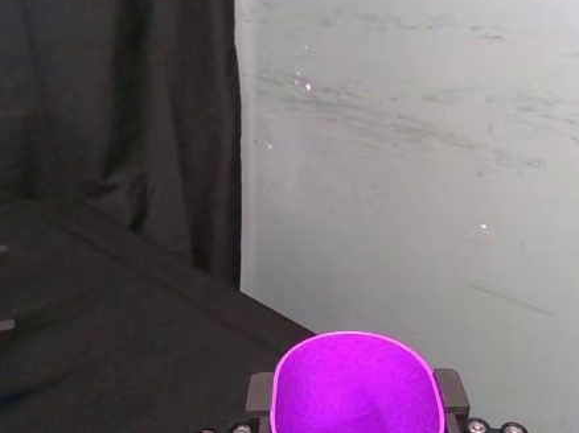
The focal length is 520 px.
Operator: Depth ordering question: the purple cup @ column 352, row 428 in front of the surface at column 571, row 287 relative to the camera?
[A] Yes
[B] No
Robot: A
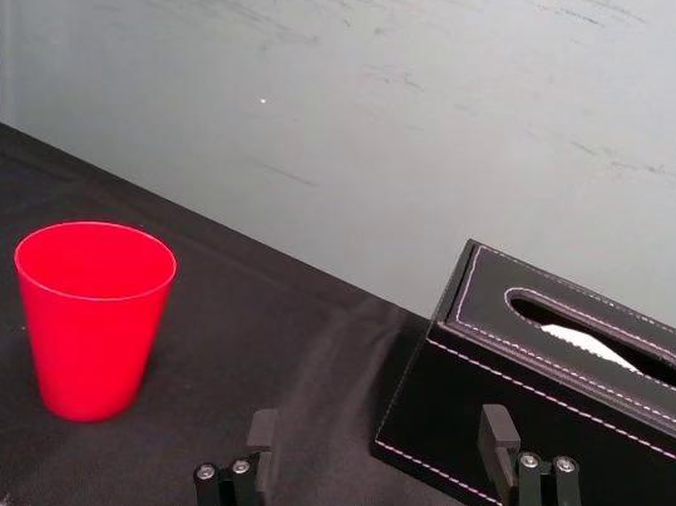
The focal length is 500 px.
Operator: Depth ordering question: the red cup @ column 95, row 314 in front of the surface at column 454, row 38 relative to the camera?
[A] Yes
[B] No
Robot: A
